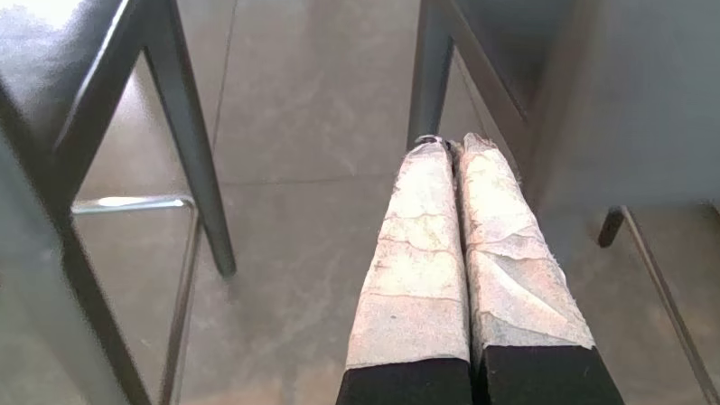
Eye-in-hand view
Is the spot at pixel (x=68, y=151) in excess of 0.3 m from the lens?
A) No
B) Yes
B
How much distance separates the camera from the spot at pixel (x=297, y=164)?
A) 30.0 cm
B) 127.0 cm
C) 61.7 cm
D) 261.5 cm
B
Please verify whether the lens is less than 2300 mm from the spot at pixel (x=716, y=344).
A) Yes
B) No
A
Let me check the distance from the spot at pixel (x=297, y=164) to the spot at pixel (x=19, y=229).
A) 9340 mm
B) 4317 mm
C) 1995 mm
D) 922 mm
D
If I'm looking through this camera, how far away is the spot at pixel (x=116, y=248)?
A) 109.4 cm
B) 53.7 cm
A
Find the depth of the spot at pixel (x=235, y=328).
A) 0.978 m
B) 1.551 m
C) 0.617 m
A
